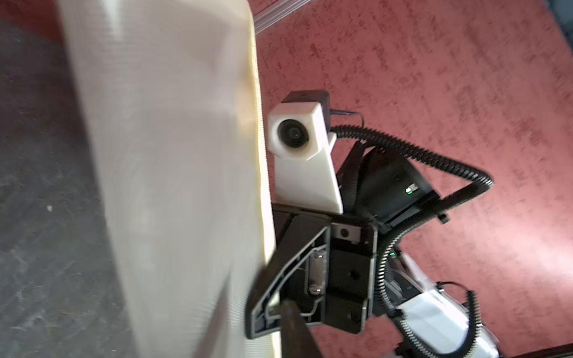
**Estimate depth: the spot at pixel (401, 280). (in inches) Number only.**
11.9

**Say the depth of the spot at pixel (390, 314). (in inches) Number only.**
12.2

**Is the spot at pixel (460, 245) less than 70 inches from the camera?**
Yes

**I want to know how far the spot at pixel (508, 339) is from the camera. (in inches) Number only.**
31.5

**Work out how far the spot at pixel (378, 350) is from the camera's viewpoint. (in inches) Number only.**
32.9

